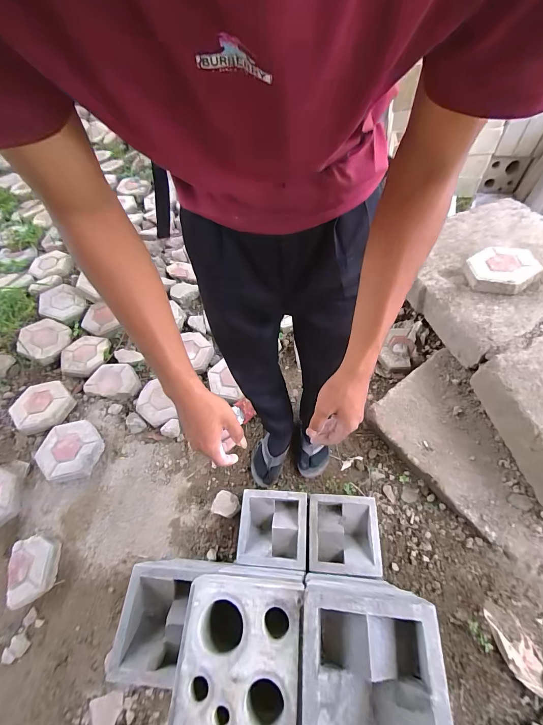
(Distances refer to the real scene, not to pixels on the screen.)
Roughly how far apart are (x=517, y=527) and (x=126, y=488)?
1221mm

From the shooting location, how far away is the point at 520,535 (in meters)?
0.849

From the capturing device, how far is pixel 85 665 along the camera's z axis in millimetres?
859

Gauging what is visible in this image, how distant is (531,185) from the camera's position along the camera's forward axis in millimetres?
1576

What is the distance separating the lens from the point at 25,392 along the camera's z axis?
1.250 meters

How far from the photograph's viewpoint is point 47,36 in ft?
0.558

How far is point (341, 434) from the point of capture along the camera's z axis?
0.445 metres

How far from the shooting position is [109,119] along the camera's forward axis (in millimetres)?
230

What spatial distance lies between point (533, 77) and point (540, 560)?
1099 mm

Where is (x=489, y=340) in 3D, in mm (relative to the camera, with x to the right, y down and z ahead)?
(682, -68, 959)

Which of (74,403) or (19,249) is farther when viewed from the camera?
(19,249)

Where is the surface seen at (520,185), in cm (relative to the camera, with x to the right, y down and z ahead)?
(133.5, -95.0, 164.3)

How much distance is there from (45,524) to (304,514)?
2.835ft

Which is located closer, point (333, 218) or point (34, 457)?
point (333, 218)

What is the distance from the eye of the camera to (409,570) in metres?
0.905

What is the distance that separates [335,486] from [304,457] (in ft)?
0.474

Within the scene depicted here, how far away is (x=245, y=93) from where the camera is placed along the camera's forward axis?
0.209 meters

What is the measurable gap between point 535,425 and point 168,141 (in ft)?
3.419

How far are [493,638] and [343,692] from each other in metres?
0.594

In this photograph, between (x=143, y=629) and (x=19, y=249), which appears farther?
(x=19, y=249)

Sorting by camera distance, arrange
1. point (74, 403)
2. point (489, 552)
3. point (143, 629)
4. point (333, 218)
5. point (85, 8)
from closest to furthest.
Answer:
point (85, 8), point (333, 218), point (143, 629), point (489, 552), point (74, 403)

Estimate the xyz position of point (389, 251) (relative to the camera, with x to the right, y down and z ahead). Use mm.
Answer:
(138, -130, 359)

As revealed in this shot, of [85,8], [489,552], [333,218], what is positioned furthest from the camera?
[489,552]
